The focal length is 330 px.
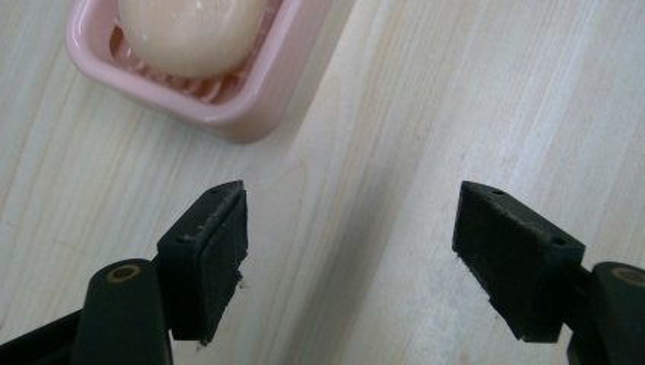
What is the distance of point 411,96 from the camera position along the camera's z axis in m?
0.148

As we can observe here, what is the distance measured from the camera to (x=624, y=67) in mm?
142

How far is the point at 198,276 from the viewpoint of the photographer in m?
0.067

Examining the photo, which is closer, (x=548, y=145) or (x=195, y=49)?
(x=195, y=49)

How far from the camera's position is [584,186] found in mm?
142

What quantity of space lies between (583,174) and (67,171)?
23.8cm

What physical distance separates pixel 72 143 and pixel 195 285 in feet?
0.455

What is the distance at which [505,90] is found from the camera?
5.72 inches

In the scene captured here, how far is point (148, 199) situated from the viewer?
15.5 cm

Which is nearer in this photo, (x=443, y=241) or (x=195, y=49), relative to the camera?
(x=195, y=49)

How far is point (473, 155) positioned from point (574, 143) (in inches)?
1.71

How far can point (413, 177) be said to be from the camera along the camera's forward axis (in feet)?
0.482

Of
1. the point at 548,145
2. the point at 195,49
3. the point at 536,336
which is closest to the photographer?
the point at 536,336

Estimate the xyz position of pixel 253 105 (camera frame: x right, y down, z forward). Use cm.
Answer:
(-2.5, -2.8, 12.1)

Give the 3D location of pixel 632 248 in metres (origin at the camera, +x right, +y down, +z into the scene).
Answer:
(0.133, 0.029, 0.140)

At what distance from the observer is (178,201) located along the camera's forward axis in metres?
0.154

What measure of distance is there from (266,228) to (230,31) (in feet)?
0.272
